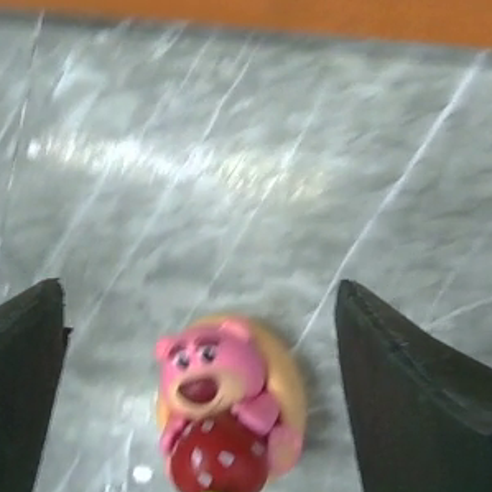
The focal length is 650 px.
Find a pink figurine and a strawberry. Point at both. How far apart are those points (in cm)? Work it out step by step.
Pink figurine: at (226, 364), depth ≈ 21.3 cm
Strawberry: at (218, 459), depth ≈ 19.4 cm
Difference in the image plane ≈ 2.5 cm
Depth difference = 21.3 - 19.4 = 1.9 cm
Total distance = sqrt(difference in the image plane^2 + depth difference^2) = sqrt(2.5^2 + 1.9^2) = 3.1 cm
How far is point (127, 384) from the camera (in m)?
0.260
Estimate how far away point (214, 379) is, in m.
0.211
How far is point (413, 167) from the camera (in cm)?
23.3
